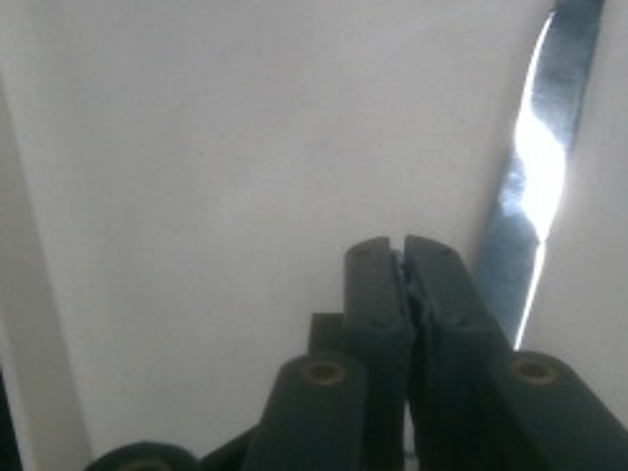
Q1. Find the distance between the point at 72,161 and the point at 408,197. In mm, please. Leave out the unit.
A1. 87

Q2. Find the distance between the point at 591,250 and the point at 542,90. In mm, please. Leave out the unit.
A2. 43

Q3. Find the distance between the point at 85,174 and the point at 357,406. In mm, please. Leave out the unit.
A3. 111

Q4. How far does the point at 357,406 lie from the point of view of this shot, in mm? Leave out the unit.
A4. 63

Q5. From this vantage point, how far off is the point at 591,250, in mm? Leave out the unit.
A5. 128

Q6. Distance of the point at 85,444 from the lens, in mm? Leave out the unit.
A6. 131

